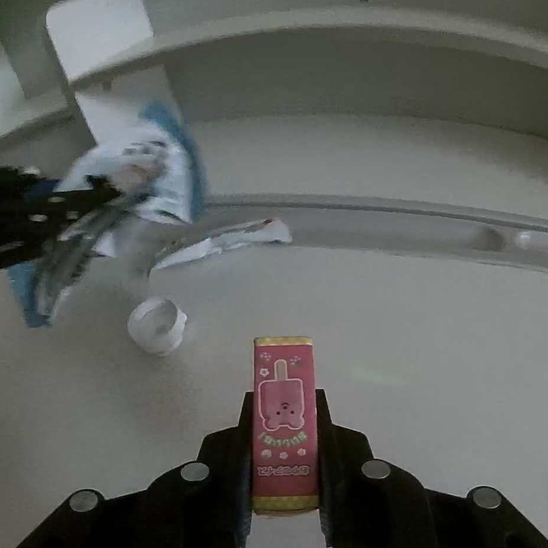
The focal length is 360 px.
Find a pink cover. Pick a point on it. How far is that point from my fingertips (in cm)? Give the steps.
Where the fingertips would meet: at (285, 412), depth: about 12.9 cm
Pink cover: at (283, 365), depth: about 10.3 cm
Forward = object depth - fingertip depth = 10.3 - 12.9 = -2.6 cm
Right of the fingertips: about -0.1 cm
Down from the fingertips: about -2.1 cm
Straight-line distance = sqrt(forward^2 + right^2 + down^2) = sqrt((-2.6)^2 + (-0.1)^2 + (-2.1)^2) = 3.3 cm
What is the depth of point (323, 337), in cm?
17.7
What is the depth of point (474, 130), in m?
0.282
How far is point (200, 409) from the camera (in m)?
0.163
